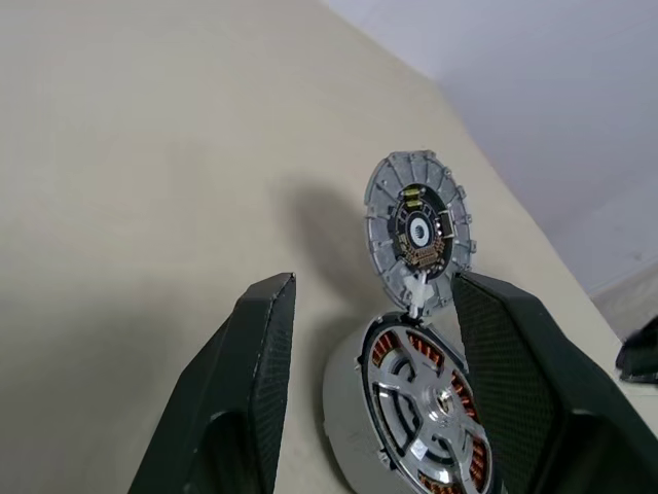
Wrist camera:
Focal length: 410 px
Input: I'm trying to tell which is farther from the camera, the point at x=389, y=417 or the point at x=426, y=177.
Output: The point at x=426, y=177, it's more distant.
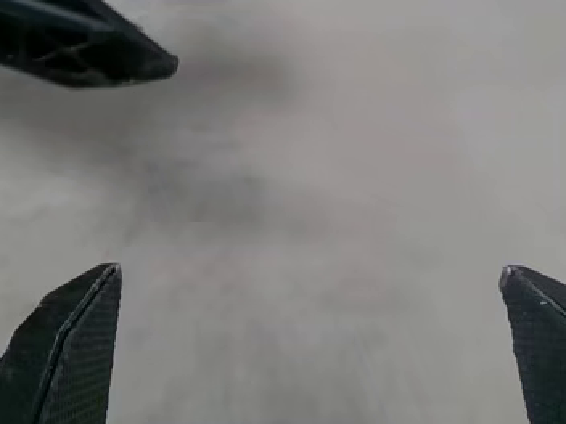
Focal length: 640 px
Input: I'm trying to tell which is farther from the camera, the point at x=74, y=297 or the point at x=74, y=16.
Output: The point at x=74, y=16, it's more distant.
